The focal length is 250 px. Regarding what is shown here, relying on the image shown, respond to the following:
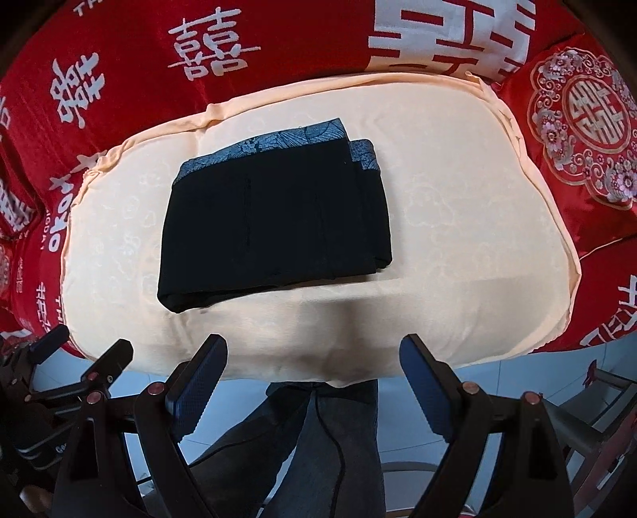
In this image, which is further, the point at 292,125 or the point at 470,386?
the point at 292,125

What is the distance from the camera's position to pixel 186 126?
38.4 cm

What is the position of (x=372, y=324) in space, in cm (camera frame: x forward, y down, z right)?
(29.0, 6.6, 7.2)

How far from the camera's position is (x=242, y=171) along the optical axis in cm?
26.3

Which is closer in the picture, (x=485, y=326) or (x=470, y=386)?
(x=470, y=386)

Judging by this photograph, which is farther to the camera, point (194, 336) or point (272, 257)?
point (194, 336)

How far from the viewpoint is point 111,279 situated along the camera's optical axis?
353 millimetres

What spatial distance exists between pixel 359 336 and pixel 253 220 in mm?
186

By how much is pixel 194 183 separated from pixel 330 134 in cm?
18.0

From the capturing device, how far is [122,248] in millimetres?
358

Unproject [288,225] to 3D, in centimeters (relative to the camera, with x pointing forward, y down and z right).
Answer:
(24.2, -4.4, -2.5)

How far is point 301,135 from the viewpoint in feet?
0.838

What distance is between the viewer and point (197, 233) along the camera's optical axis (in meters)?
0.265

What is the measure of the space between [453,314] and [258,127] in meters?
0.406

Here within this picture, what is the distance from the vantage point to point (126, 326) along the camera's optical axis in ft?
1.127

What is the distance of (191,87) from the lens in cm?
32.0

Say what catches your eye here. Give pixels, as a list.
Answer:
- red embroidered pillow [585,116]

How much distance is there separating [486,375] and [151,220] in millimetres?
1072
